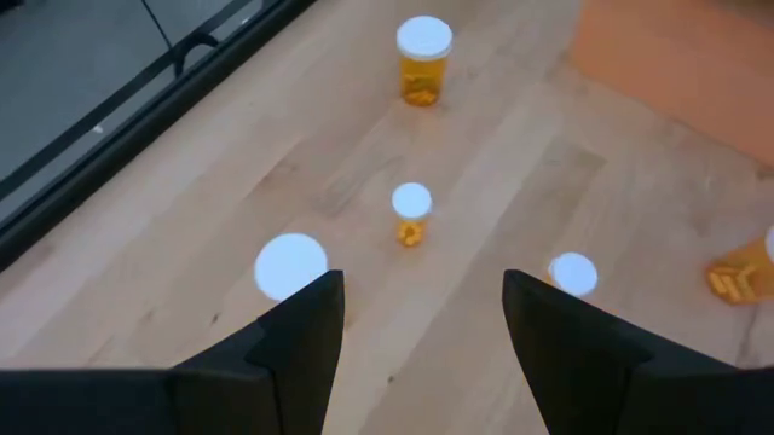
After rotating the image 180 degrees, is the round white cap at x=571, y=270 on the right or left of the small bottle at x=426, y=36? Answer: Left
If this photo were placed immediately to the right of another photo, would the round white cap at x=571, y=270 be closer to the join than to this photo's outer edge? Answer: No
